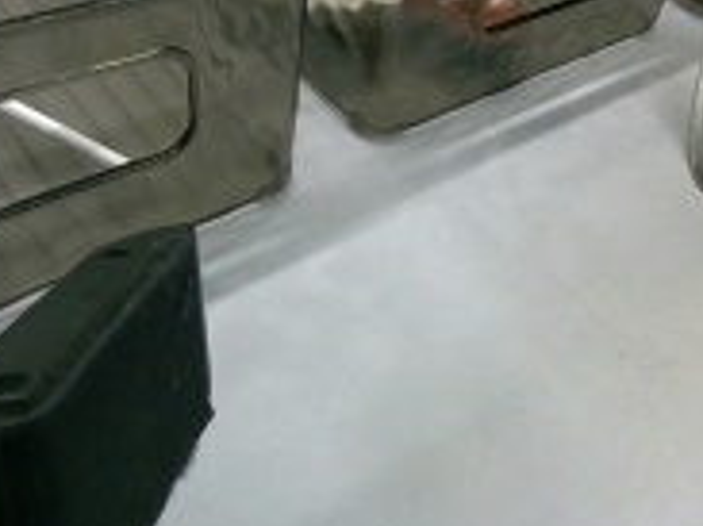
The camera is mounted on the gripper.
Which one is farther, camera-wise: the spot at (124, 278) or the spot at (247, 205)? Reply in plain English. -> The spot at (247, 205) lies farther out.
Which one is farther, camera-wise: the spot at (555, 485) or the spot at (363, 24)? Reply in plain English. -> The spot at (363, 24) lies farther out.
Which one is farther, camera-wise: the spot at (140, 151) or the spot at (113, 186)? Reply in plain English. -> The spot at (140, 151) lies farther out.
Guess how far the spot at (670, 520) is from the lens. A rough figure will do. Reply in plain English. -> About 190 millimetres.
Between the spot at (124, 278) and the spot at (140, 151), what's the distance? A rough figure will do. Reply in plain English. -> Estimated: 168 millimetres.
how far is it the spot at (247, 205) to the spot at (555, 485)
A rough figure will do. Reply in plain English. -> approx 113 millimetres
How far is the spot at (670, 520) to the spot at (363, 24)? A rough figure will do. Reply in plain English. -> The distance is about 155 millimetres.
